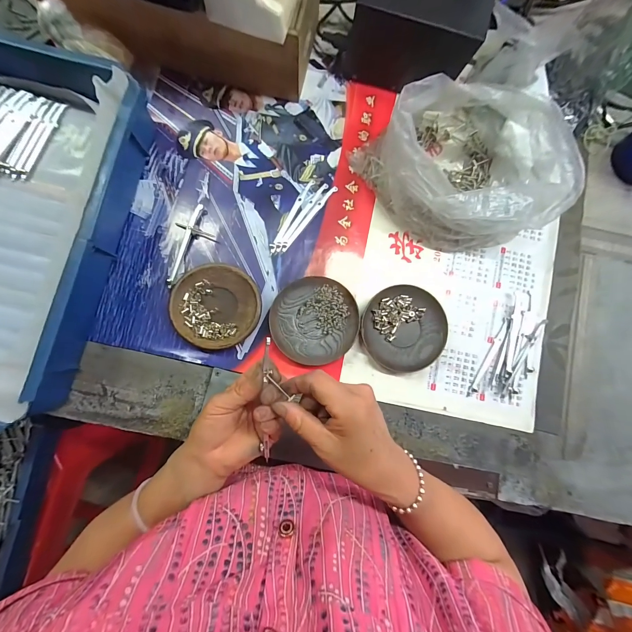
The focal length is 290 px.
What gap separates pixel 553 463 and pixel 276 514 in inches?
15.05

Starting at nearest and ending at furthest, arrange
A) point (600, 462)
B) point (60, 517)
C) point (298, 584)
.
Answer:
point (298, 584)
point (600, 462)
point (60, 517)

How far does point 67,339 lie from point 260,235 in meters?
0.26

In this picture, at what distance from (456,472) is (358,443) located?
24.2cm

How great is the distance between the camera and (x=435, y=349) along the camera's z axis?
15.56 inches

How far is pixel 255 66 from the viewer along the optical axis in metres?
0.38

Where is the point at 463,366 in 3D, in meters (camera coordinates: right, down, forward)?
(0.207, 0.070, 0.408)

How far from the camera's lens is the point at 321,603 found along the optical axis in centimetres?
20.6

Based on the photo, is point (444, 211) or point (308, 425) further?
point (444, 211)

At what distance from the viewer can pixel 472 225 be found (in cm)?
37.2

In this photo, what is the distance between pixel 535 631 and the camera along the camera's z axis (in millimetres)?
229

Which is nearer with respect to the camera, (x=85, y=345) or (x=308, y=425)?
(x=308, y=425)

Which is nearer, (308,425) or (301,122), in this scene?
(308,425)

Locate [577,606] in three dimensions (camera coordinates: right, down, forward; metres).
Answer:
(0.713, 0.793, 0.793)

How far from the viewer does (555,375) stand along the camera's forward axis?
1.360ft

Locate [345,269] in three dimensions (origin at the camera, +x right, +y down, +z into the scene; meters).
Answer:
(0.043, -0.067, 0.415)

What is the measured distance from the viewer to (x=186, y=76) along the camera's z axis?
0.42 m

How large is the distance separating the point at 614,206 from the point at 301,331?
0.52 meters

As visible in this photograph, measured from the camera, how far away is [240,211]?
41.0 cm

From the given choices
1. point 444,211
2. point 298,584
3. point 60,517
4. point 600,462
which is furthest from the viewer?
point 60,517

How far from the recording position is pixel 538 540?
90.9 centimetres

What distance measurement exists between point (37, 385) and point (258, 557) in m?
0.28

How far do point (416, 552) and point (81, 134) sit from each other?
0.65 metres
